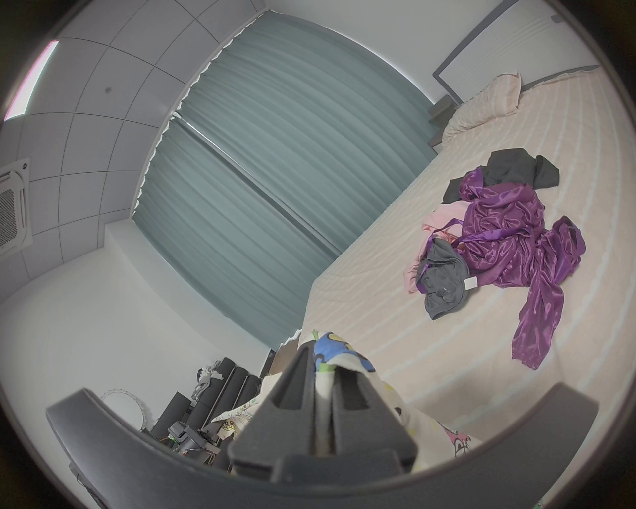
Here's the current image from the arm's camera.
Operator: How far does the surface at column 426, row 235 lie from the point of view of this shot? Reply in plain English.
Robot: Estimated at 0.42 metres.
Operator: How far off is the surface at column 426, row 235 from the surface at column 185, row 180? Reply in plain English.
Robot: I'd say 2.23 metres.
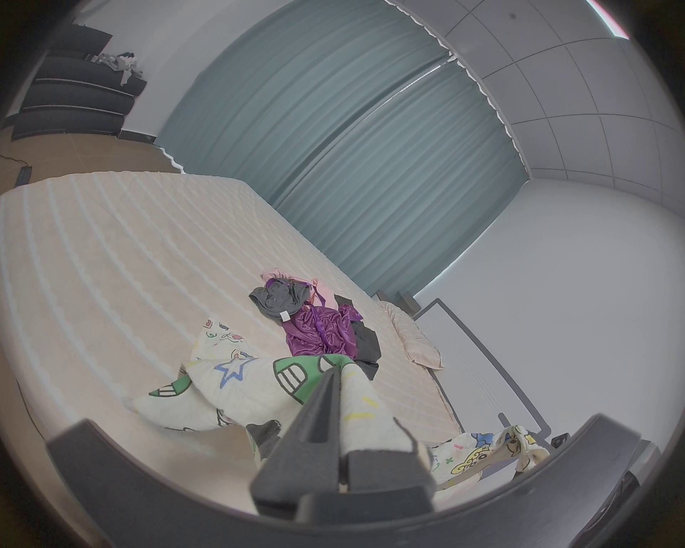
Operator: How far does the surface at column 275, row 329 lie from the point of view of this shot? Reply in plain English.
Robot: Estimated at 0.46 metres.
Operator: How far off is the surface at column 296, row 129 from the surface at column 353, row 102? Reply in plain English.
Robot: I'd say 0.56 metres.
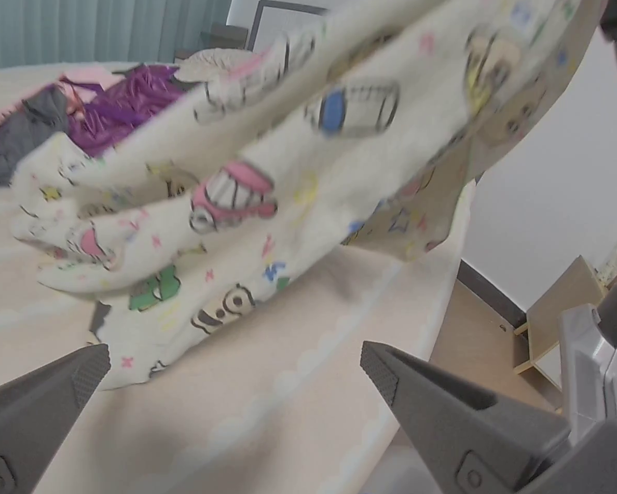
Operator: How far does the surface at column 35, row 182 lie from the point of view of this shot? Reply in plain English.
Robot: Estimated at 0.15 metres.
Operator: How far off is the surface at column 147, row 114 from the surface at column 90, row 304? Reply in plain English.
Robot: I'd say 0.28 metres.
